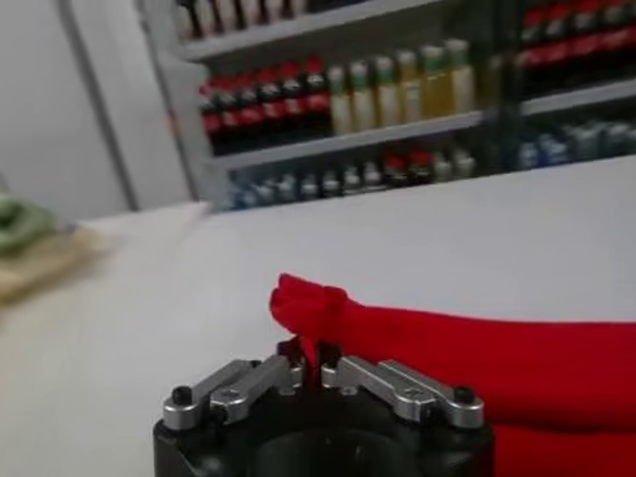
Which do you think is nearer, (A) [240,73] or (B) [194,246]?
(B) [194,246]

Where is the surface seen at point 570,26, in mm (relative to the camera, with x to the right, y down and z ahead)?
(701, -590, 1255)

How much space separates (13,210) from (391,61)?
1150 millimetres

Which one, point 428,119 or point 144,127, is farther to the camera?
point 144,127

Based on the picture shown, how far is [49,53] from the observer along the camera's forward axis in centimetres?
190.4

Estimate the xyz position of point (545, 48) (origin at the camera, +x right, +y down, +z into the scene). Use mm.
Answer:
(642, -537, 1269)

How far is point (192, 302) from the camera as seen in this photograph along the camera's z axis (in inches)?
16.93

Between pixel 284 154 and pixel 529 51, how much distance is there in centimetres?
76.6

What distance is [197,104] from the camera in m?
1.37

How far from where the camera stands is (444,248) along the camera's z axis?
0.45 meters

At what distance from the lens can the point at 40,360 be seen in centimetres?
38.0

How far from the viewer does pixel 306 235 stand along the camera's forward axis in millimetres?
529

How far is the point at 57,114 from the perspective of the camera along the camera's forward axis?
6.599 ft

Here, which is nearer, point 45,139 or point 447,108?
point 447,108

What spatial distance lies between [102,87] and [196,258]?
185.8 centimetres

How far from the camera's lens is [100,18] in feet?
6.17

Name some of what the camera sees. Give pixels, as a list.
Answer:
- red cloth (315,311)

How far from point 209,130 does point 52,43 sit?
1.14 metres
